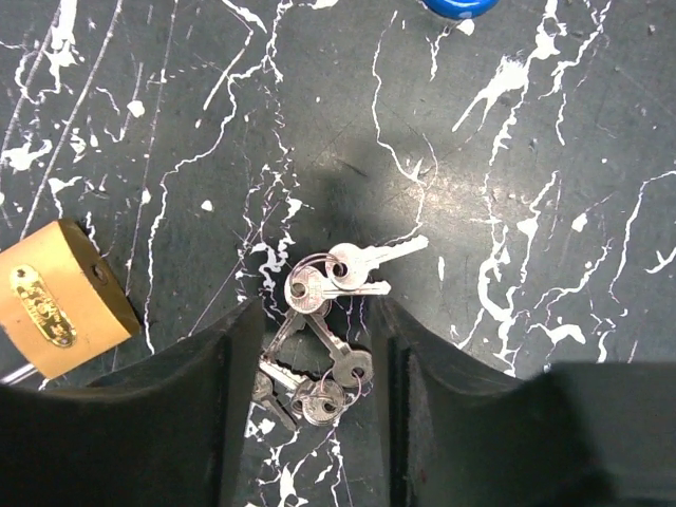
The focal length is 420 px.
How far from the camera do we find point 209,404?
85 mm

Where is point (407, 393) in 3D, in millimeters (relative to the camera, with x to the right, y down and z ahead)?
(15, 30, 92)

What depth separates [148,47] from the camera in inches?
6.52

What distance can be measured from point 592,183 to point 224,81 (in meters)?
0.15

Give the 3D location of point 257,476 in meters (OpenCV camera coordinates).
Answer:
(-0.039, 0.105, 0.197)

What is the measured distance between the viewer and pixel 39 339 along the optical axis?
0.564 feet

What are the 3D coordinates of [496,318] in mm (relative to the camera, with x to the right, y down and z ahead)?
(68, 26, 179)

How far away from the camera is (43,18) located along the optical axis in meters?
0.17

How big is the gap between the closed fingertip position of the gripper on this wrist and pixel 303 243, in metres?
0.04

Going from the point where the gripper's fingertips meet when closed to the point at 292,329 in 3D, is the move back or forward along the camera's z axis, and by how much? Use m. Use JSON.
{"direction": "forward", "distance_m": 0.032}

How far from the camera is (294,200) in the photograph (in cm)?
17.4

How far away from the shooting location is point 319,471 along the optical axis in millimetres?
195

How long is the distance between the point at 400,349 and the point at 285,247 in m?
0.09

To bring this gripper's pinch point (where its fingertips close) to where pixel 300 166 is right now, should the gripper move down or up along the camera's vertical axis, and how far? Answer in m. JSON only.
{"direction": "up", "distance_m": 0.054}

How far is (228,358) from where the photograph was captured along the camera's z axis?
10.0cm

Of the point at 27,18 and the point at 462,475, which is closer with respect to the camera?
the point at 462,475

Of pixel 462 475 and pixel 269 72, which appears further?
pixel 269 72

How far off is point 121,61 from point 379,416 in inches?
7.09

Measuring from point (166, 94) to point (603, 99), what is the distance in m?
0.17

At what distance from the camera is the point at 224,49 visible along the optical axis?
0.540ft

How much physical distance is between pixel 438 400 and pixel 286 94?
5.48 inches

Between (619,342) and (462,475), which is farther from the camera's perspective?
(619,342)

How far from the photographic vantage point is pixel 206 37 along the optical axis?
0.539 feet

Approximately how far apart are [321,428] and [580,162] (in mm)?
160

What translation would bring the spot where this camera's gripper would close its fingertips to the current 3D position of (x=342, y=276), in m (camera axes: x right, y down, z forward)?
(0.010, -0.009, 0.025)
